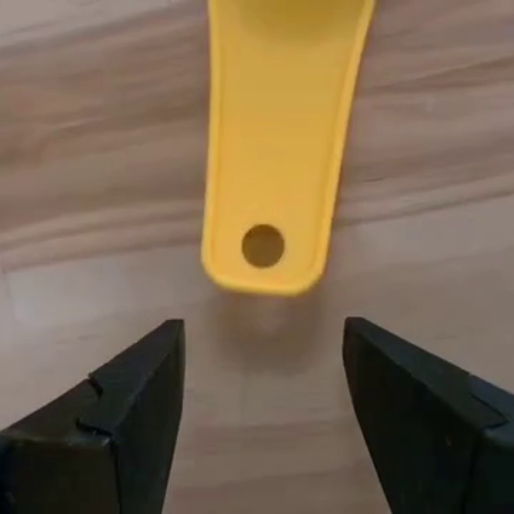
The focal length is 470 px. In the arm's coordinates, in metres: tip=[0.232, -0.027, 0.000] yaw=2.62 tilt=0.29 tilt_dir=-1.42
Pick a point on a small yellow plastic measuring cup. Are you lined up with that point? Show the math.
Small yellow plastic measuring cup: pixel (289, 43)
Going straight down, the gripper lands at: (275, 322)
Gap right in the picture ≈ 0.003 m
Gap up in the picture ≈ 0.070 m
Picture right, in the arm's axes = (cos(yaw), sin(yaw)) = (cos(2.62), sin(2.62)) = (-0.867, 0.498)
Picture up, in the arm's axes = (-sin(yaw), cos(yaw)) = (-0.498, -0.867)
Move = gap right · picture right + gap up · picture up = 0.003 · (-0.867, 0.498) + 0.070 · (-0.498, -0.867) = (-0.037, -0.059) m
Target = tip + move = (0.232, -0.027) + (-0.037, -0.059) = (0.195, -0.086) m
Length of the move = √((-0.037)² + (-0.059)²) = 0.070 m
Lined up (within 0.02 m)? 0.070 ≥ 0.02, so no
